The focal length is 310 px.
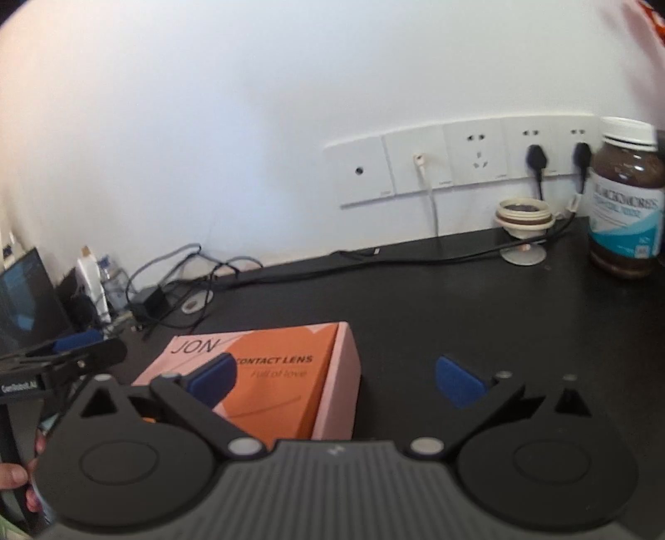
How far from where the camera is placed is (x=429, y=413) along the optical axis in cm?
20.4

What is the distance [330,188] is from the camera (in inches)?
17.29

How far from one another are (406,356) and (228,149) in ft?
1.306

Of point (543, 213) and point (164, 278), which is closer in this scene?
point (543, 213)

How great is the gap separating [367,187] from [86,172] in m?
0.629

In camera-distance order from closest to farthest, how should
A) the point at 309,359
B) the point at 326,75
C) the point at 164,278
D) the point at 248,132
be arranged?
the point at 309,359
the point at 326,75
the point at 248,132
the point at 164,278

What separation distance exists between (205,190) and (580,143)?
60.3 centimetres

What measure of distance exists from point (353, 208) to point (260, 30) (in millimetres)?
313

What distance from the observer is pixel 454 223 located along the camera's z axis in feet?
1.392

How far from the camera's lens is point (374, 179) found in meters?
0.415

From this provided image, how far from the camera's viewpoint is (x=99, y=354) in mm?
164

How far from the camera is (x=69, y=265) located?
0.672 metres

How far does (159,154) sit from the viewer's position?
0.455 meters

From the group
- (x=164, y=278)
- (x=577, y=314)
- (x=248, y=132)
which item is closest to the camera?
(x=577, y=314)

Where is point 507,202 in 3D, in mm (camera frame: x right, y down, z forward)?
(245, -115, 376)

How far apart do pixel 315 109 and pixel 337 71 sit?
64 mm

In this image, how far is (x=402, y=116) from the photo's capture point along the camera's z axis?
364mm

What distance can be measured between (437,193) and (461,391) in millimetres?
361

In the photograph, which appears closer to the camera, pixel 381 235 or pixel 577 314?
pixel 577 314

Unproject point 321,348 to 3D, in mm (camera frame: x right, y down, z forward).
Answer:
(-8, 43, 202)

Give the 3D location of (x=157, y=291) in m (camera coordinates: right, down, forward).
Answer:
(-0.326, 0.016, 0.502)

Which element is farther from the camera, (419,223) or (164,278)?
(164,278)

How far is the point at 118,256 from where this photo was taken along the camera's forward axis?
0.603 m
